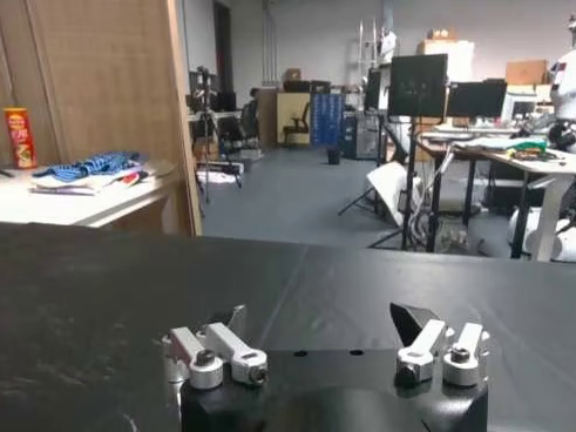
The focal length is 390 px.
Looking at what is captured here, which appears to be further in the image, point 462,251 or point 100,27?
point 462,251

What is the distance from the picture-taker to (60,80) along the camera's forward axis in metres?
1.472

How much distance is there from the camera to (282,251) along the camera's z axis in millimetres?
632

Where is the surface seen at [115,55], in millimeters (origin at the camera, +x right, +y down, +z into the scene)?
(-637, -592, 1454)

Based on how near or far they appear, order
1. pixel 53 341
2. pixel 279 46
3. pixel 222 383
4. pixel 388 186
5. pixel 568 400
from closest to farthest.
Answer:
pixel 222 383
pixel 568 400
pixel 53 341
pixel 388 186
pixel 279 46

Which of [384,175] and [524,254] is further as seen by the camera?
[384,175]

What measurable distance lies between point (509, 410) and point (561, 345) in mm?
128

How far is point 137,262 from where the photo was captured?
603 millimetres

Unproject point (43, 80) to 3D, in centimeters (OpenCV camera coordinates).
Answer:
(-90.6, -50.3, 146.7)

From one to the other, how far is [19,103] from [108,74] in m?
0.365

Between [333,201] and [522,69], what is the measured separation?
4.341 meters

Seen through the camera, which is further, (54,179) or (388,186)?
(388,186)

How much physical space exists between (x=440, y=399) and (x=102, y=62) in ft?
5.395

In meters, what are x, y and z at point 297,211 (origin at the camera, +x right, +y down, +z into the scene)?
(0.091, -0.037, 3.613)

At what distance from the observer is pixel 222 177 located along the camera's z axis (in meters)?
4.863

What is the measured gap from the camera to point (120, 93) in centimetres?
150.1

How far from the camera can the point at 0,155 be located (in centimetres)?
157.0

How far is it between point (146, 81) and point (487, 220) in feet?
9.563

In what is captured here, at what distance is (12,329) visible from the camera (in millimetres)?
439

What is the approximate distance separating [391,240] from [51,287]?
2555 millimetres

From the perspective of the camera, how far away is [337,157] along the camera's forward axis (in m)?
6.031

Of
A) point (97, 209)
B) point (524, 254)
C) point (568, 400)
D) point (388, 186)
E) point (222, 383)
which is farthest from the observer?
point (388, 186)

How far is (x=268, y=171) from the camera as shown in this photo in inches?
212.52
